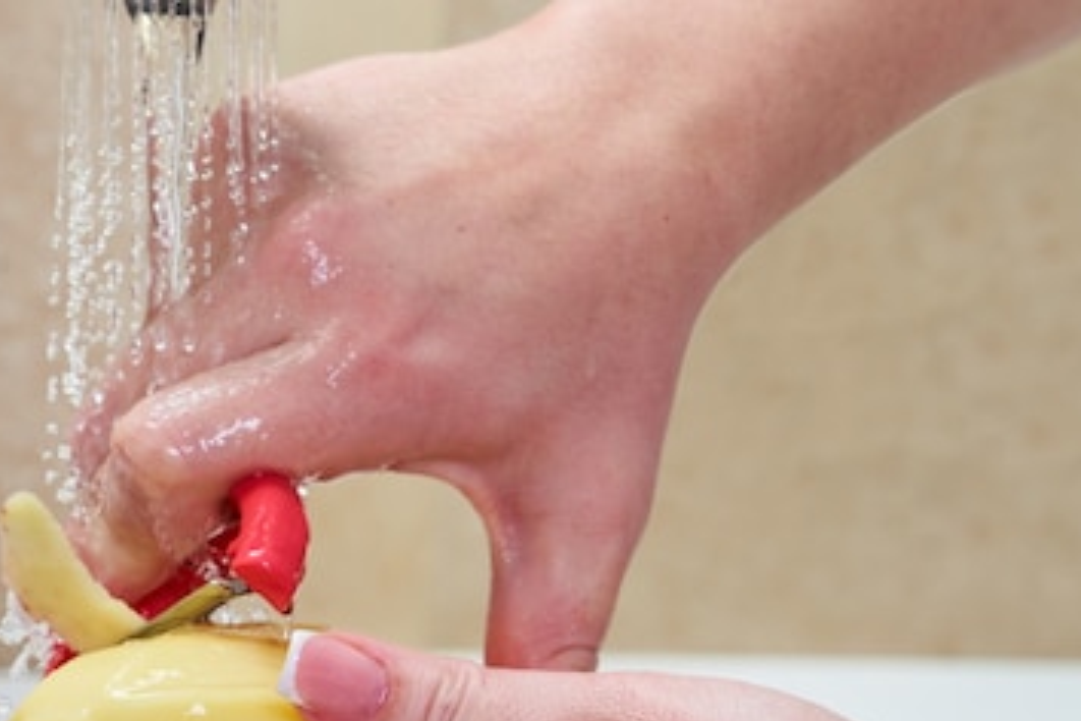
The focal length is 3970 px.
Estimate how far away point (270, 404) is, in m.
0.805
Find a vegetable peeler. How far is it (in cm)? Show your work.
Position in the image: (239, 557)
Endpoints: (135, 640), (303, 502)
Size in pixels = sqrt((303 - 135)**2 + (640 - 502)**2) = 217 px
True size ~ 4.3 cm
Depth = focal length * true size / size in pixels = 3970 * 4.3 / 217 = 78.7 cm
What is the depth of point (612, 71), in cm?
86.1
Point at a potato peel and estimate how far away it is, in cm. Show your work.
Position in the image: (59, 578)
Endpoints: (1, 505), (111, 643)
Size in pixels = sqrt((111 - 1)**2 + (643 - 505)**2) = 176 px
True size ~ 3.3 cm
Depth = focal length * true size / size in pixels = 3970 * 3.3 / 176 = 74.4 cm
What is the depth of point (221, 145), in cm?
82.8
